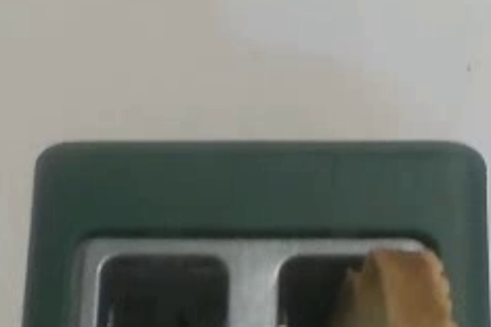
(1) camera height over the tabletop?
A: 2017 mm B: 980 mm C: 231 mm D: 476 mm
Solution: D
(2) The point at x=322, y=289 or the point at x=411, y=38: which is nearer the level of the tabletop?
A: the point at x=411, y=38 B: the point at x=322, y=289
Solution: A
